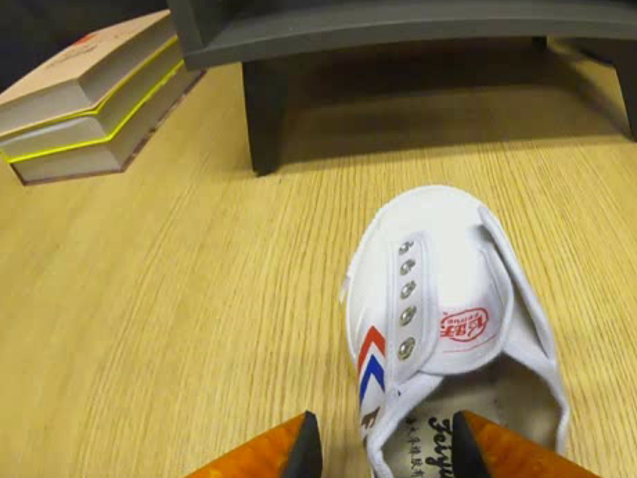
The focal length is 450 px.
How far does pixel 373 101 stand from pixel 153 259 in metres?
0.248

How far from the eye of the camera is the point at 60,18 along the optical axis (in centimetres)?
68.9

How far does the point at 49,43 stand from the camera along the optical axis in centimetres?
73.3

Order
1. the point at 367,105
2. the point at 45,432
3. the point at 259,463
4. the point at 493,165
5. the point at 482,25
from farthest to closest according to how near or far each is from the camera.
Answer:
the point at 367,105 → the point at 493,165 → the point at 482,25 → the point at 45,432 → the point at 259,463

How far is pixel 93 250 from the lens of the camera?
1.053ft

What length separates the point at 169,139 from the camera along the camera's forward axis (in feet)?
1.407

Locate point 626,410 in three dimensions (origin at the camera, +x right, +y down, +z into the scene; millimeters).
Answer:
(129, 87, 149)

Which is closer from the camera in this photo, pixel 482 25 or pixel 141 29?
pixel 482 25

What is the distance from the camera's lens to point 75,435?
7.96 inches

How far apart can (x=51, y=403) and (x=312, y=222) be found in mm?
211

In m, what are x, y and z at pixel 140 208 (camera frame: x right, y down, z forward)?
(-0.144, -0.027, 0.347)

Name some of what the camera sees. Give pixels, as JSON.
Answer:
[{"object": "white canvas shoe", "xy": [446, 344]}]

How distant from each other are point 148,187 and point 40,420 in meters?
0.231

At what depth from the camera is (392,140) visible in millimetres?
340

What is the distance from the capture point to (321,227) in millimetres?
281

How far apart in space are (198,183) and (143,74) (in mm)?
174

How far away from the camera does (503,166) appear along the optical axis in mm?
289

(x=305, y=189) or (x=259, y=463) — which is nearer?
(x=259, y=463)
